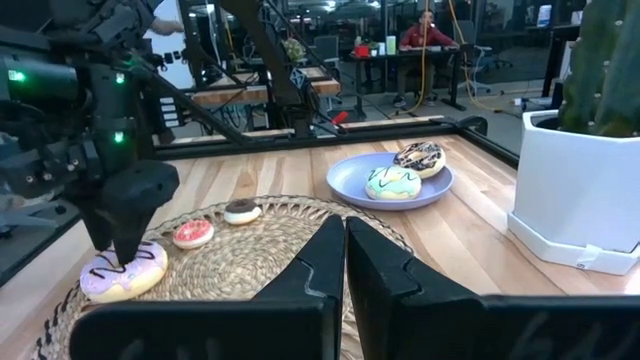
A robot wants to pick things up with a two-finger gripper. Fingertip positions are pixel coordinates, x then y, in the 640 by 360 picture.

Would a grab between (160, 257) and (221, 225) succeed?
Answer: No

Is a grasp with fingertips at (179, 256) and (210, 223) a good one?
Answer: Yes

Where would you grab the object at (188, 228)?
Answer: [[166, 247], [221, 230]]

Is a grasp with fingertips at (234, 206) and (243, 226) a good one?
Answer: Yes

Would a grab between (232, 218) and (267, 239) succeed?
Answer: No

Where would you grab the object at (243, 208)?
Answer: [[217, 220], [267, 209]]

